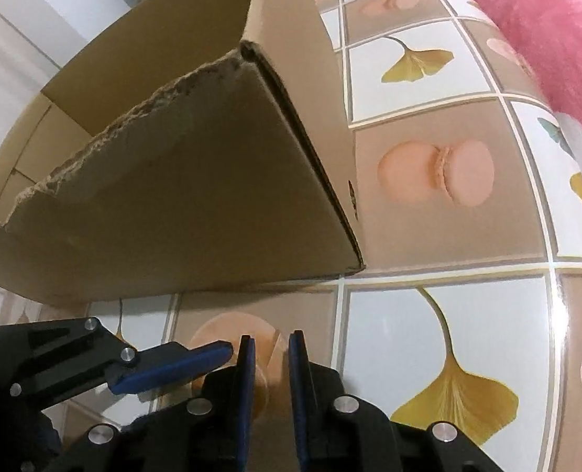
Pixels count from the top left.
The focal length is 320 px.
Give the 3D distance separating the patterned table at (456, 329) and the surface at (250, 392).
8.3 centimeters.
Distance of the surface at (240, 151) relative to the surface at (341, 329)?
9.3 centimeters.
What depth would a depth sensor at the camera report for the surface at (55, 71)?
120.5 centimeters.
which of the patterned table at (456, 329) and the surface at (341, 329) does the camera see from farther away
The surface at (341, 329).
